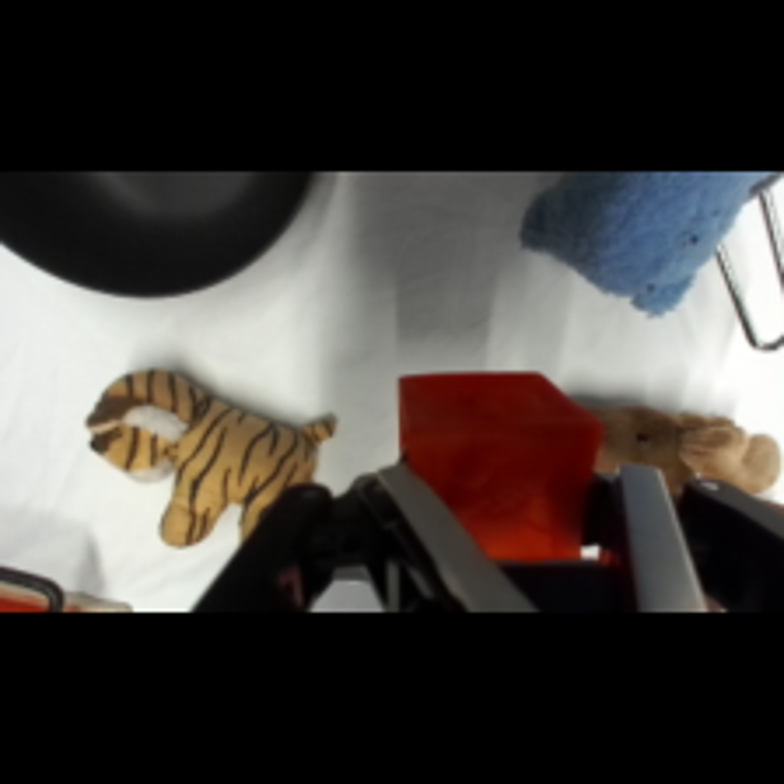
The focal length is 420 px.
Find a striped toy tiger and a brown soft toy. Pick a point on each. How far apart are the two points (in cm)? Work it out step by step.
Striped toy tiger: at (197, 449), depth ≈ 23.8 cm
Brown soft toy: at (691, 446), depth ≈ 25.1 cm
Gap in the image plane ≈ 28.6 cm
Depth gap = 25.1 - 23.8 = 1.3 cm
Straight-line distance = sqrt(gap in the image plane^2 + depth gap^2) = sqrt(28.6^2 + 1.3^2) = 28.6 cm
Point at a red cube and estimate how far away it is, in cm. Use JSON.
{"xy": [495, 460], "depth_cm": 12.0}
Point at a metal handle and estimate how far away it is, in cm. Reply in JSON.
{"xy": [736, 299], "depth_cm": 23.2}
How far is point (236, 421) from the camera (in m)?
0.251
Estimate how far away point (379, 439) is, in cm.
29.3
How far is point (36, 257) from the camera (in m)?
0.192
